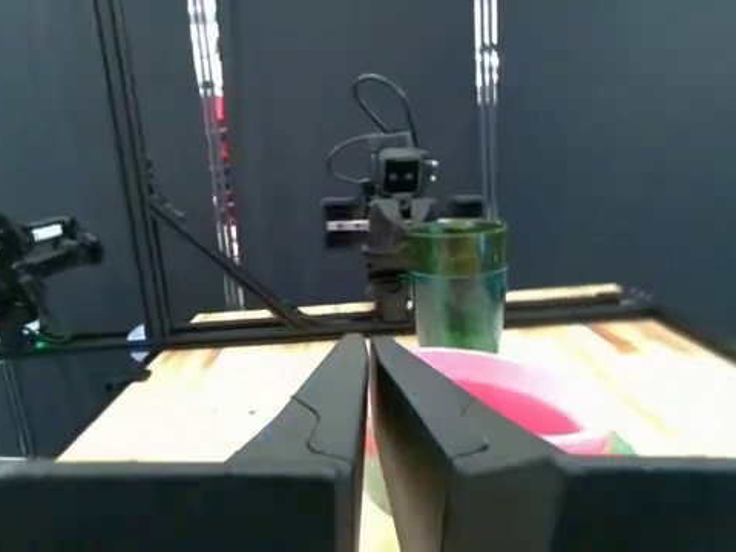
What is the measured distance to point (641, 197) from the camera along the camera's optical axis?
5.298 feet

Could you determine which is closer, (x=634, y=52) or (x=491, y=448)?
(x=491, y=448)

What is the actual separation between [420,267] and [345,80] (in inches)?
49.03

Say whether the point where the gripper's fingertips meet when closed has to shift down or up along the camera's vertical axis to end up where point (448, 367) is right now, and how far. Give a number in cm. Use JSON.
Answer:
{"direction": "down", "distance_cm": 4.9}

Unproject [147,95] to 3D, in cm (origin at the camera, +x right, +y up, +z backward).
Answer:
(-72.3, 59.2, -156.7)

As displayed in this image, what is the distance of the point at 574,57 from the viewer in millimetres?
1525

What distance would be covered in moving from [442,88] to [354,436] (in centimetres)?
160.8

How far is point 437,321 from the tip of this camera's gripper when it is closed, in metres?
0.347

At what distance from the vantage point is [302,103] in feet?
5.110

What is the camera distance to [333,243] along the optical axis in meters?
0.586

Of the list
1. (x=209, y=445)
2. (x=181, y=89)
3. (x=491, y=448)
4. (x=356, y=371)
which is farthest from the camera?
(x=181, y=89)

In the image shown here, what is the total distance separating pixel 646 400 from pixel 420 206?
0.300 metres

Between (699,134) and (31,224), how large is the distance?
5.815ft

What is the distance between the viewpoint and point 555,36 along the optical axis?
1.512 meters

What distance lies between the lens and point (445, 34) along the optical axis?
4.941ft

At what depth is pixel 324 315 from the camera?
0.820 meters

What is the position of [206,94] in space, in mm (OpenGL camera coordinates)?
(-523, 587, -1561)

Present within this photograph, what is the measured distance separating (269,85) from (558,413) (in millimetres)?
1466

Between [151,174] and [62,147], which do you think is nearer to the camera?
[151,174]

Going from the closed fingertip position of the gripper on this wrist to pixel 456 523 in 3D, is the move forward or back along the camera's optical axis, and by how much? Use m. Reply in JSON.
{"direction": "back", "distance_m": 0.050}

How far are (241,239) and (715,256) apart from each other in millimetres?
1510

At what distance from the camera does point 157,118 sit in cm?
158.3

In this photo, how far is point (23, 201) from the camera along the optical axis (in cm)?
145.9

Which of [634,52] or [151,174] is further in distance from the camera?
[634,52]

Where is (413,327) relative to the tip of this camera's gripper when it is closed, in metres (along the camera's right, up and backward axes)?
(0.064, -0.057, -0.634)

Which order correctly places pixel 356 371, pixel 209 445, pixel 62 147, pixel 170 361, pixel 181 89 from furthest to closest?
pixel 181 89 > pixel 62 147 > pixel 170 361 > pixel 209 445 > pixel 356 371

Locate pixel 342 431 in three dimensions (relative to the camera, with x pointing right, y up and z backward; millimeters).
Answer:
(-3, -20, -64)
